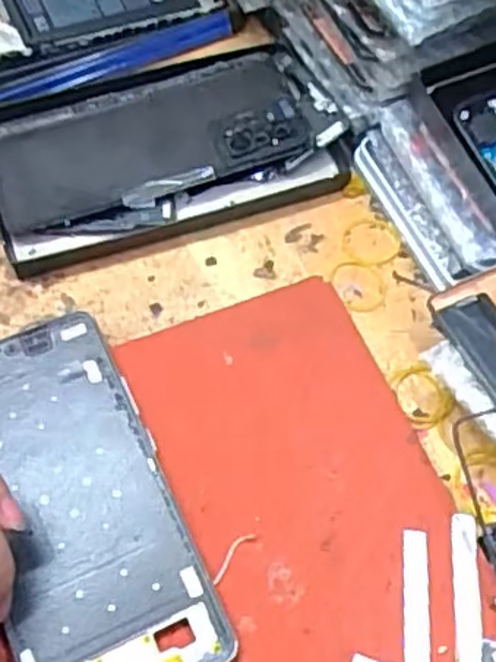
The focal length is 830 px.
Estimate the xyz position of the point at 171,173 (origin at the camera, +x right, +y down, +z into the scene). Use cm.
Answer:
(-3.7, -7.7, 40.4)

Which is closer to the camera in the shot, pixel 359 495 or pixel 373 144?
pixel 359 495

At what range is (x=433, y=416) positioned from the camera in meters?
0.37

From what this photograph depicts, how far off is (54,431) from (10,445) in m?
0.02

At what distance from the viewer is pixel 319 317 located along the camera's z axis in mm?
392

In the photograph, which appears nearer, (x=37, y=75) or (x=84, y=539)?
(x=84, y=539)

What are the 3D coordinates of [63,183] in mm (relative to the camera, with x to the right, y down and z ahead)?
(-92, -73, 414)

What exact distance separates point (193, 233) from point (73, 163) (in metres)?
0.07

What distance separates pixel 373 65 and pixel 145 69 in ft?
0.41

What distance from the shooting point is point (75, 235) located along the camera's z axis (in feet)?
1.31

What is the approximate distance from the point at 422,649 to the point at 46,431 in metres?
0.17

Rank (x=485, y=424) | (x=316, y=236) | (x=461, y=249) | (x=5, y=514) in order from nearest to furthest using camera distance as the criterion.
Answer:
(x=5, y=514)
(x=485, y=424)
(x=461, y=249)
(x=316, y=236)

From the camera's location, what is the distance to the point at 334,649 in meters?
0.32

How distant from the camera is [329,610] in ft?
1.07

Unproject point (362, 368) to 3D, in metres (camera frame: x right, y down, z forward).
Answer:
(0.052, 0.017, 0.380)

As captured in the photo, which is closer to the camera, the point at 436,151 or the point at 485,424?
the point at 485,424

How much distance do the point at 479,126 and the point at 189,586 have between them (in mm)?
242

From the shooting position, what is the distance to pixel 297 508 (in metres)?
0.34

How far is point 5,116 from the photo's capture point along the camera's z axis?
42.4 centimetres

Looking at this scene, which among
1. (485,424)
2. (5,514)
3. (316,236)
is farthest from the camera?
(316,236)

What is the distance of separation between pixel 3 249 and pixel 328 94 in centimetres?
18.4

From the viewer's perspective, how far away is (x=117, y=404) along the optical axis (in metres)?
0.35

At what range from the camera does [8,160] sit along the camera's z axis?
1.380 feet
